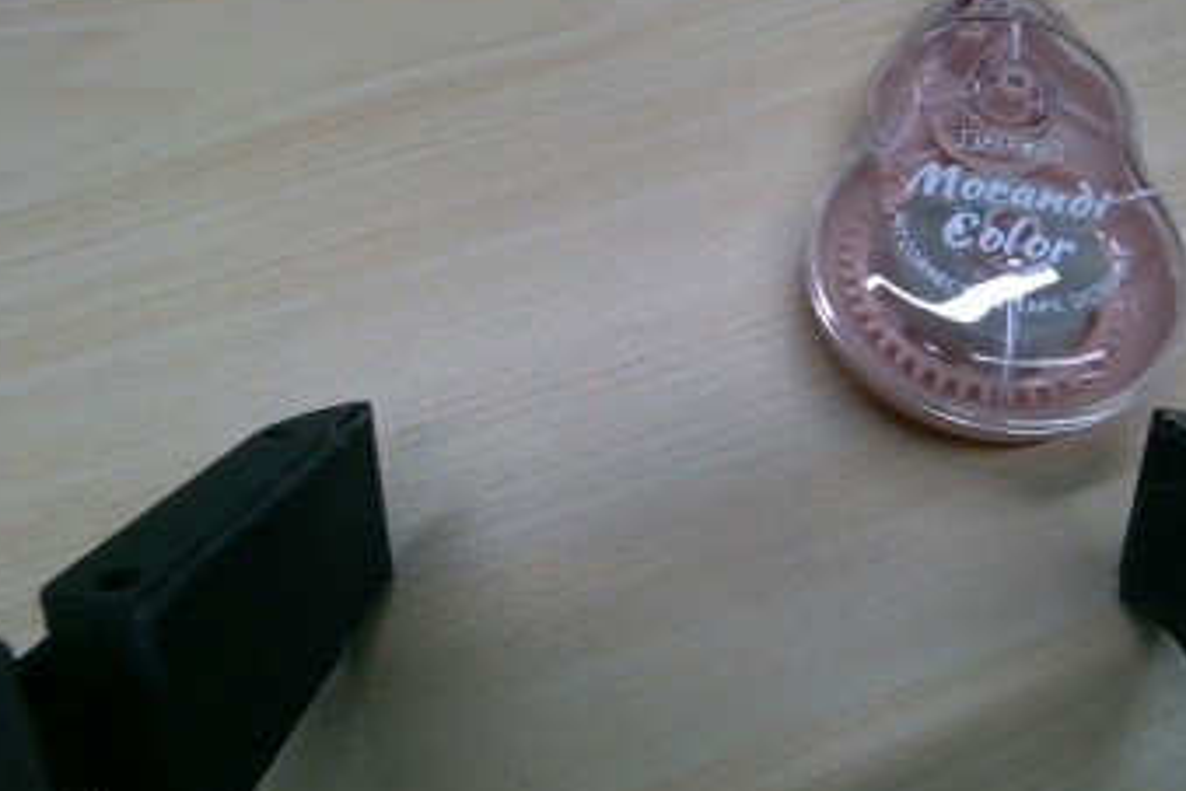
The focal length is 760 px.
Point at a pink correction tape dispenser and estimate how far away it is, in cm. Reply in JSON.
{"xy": [1002, 267], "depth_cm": 10.0}
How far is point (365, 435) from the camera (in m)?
0.080
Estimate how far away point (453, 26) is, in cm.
14.4
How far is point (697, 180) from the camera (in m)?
0.126
